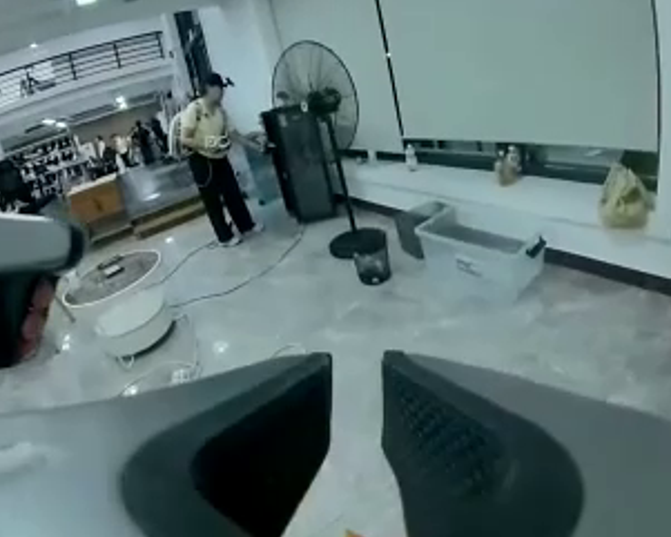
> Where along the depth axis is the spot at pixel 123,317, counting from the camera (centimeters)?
around 182.6 cm
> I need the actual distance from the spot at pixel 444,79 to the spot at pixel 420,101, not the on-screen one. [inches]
around 11.2 in
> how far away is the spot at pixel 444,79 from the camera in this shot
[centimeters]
around 181.6 cm
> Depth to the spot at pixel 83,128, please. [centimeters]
around 567.1 cm
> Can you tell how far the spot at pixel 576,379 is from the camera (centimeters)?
around 110.0 cm
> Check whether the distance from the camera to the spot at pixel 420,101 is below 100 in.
yes
